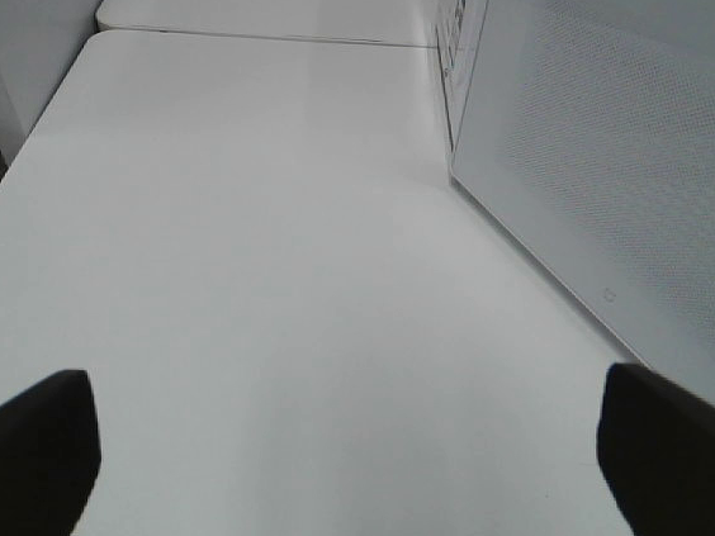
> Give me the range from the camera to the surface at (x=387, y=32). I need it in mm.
~695 millimeters.
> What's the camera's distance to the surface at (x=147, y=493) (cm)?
~36 centimeters.
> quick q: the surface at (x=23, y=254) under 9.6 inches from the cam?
No.
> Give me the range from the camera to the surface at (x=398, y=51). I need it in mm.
~669 millimeters.
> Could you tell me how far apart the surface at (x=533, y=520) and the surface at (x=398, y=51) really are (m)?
~0.49 meters.
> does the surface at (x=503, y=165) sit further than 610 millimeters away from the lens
No.
